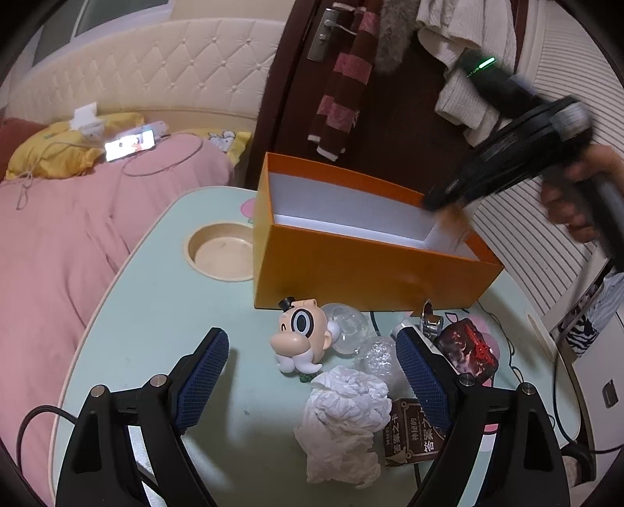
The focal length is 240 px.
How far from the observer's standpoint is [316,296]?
0.16m

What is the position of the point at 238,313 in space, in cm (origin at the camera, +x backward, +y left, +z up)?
(-14.8, 4.8, -3.1)

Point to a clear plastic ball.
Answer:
[347, 326]

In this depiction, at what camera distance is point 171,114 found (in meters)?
0.57

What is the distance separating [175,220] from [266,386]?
0.17 meters

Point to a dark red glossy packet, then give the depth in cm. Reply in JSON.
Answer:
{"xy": [468, 353], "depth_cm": 14.8}

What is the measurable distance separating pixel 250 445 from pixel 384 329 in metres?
0.13

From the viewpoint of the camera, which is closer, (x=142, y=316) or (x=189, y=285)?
(x=142, y=316)

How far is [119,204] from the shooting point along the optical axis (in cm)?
30.9

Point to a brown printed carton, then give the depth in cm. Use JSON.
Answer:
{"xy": [413, 433], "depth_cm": 9.5}

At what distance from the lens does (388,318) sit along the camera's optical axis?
0.18 meters

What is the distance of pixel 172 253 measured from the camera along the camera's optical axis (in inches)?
6.63

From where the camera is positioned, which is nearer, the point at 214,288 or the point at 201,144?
the point at 214,288

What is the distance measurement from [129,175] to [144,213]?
0.20 metres

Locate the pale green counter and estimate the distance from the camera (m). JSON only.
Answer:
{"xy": [148, 312], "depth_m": 0.124}

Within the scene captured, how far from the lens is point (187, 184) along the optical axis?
407mm

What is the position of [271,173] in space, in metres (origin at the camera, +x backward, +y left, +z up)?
(-0.221, 0.040, 0.090)

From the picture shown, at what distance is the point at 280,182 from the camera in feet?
0.75

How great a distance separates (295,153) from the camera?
2.324ft

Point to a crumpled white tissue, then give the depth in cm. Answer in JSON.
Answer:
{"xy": [343, 421], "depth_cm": 9.2}

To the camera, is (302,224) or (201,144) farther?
(201,144)

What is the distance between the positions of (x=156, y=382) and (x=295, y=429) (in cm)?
7.3
